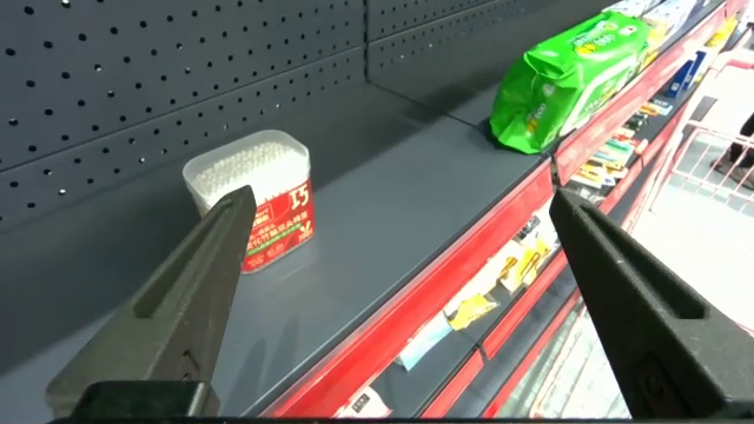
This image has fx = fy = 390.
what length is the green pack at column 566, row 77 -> 22.5 cm
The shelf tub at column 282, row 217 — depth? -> 31.1 cm
